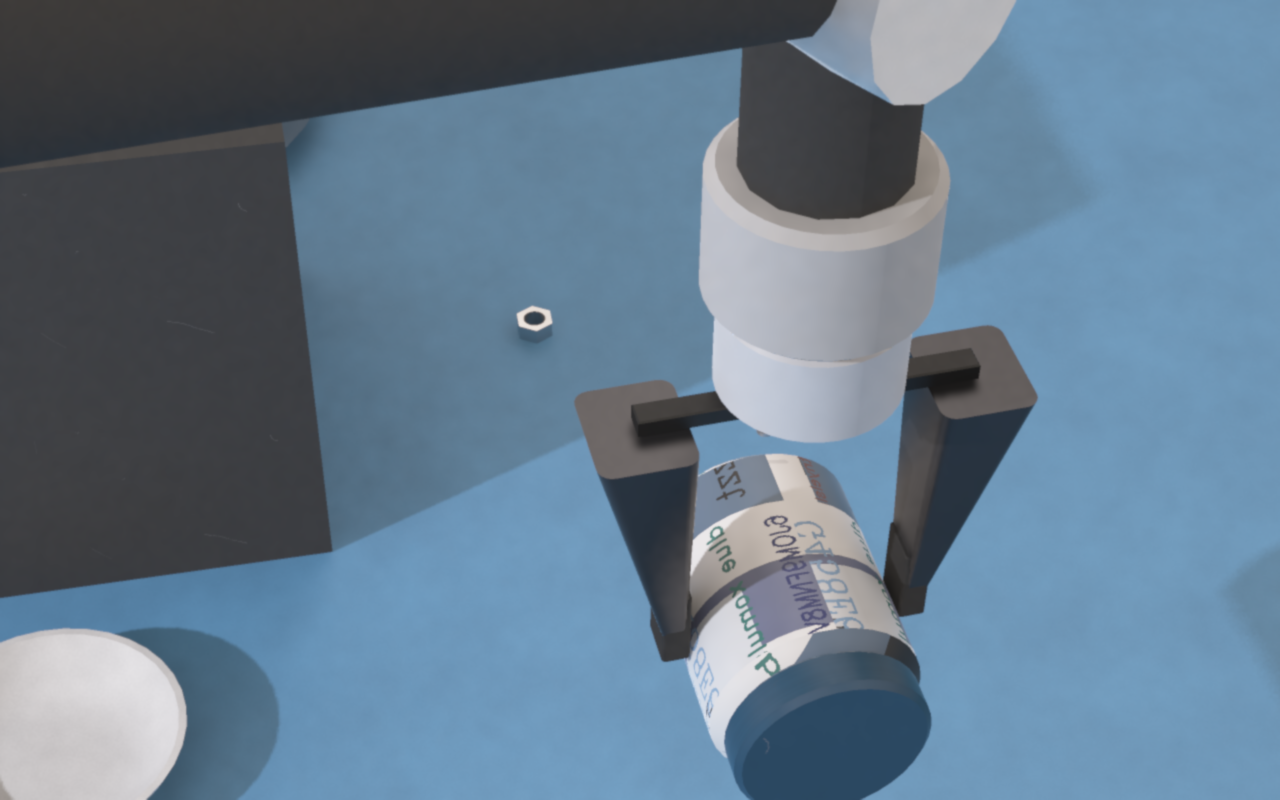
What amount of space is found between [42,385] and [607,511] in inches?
10.03

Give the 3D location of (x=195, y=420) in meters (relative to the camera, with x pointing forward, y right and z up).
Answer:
(0.879, -0.180, -0.008)

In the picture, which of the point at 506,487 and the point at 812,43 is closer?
the point at 812,43

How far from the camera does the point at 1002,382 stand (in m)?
0.634

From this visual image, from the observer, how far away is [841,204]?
0.548 m

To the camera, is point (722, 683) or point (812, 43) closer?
point (812, 43)

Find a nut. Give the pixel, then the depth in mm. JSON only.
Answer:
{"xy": [537, 319], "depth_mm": 1057}

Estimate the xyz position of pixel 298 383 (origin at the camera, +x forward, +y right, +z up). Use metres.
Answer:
(0.877, -0.138, 0.007)

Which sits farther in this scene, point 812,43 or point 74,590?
point 74,590

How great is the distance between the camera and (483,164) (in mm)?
1153

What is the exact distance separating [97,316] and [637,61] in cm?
43.1

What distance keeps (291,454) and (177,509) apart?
0.055 metres

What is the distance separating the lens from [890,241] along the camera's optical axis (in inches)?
21.64

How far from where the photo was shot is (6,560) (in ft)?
2.983

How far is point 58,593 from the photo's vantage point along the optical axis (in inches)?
36.45

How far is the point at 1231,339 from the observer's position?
1.059 metres

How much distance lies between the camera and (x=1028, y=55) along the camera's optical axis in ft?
4.060

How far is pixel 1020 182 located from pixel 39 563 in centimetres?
54.4
